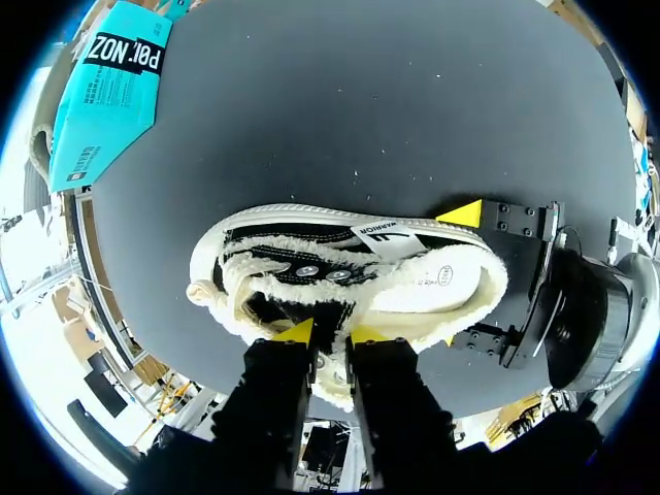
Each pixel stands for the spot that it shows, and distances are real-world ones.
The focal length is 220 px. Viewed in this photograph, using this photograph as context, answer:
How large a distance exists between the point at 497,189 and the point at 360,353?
6.63 inches

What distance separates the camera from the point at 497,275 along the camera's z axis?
11.9cm

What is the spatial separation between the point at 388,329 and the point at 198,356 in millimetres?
330

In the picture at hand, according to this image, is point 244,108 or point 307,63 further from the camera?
point 244,108

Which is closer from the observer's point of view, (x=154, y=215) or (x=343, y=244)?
(x=343, y=244)

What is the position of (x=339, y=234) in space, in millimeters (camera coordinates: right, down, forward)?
(5, -5, 150)

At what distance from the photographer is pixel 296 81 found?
0.494 feet

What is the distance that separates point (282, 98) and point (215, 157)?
88 millimetres

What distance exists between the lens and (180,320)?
26.5cm

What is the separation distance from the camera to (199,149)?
0.184 metres

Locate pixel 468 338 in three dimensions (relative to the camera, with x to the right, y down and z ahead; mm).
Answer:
(110, 78, 138)

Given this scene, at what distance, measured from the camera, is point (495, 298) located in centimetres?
12.4

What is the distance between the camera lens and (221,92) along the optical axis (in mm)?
164

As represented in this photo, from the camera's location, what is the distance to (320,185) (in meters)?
0.172

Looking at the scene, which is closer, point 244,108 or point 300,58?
point 300,58

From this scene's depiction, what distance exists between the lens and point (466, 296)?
0.475 feet

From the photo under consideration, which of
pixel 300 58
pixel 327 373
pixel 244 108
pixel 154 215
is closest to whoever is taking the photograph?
pixel 327 373

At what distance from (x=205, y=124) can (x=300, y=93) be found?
0.108m

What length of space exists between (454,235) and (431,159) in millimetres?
63

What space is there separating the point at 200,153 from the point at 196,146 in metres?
0.011

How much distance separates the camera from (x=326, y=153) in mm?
164

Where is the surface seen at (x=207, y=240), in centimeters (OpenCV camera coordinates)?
(-10.3, -0.1, 15.9)

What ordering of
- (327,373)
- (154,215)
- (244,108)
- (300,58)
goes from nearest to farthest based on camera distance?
(327,373) → (300,58) → (244,108) → (154,215)
